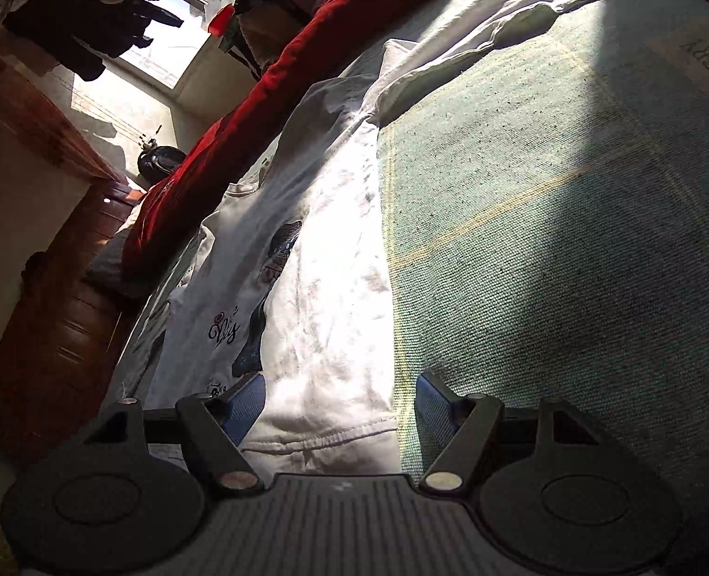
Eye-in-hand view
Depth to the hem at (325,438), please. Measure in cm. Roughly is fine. 15
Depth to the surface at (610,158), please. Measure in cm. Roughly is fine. 11
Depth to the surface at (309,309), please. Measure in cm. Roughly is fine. 21
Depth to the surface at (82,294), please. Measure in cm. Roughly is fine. 119
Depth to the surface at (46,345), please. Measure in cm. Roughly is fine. 98
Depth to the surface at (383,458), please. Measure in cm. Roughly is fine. 13
